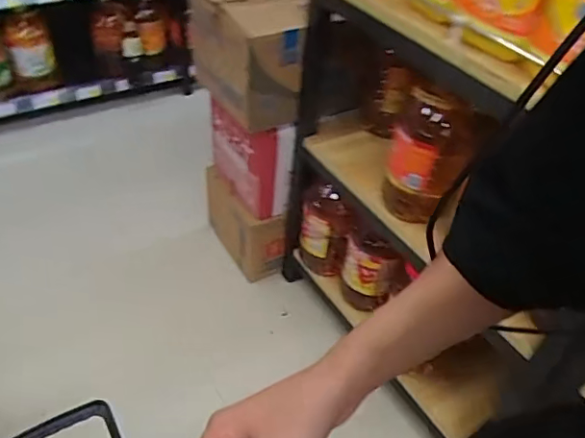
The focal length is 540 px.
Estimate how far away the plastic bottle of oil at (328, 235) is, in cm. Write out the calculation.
Edge pixels: (331, 184), (318, 274)
Real span ≈ 23.7 cm
Span in pixels = √((331 - 318)² + (274 - 184)²) = 91 px
Distance from the camera = focal length × real span / span in pixels = 540 × 23.7 / 91 = 140.6 cm
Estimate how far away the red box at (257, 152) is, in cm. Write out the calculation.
Edge pixels: (211, 97), (281, 214)
Real span ≈ 37.0 cm
Span in pixels = √((281 - 211)² + (214 - 97)²) = 136 px
Distance from the camera = focal length × real span / span in pixels = 540 × 37.0 / 136 = 146.9 cm
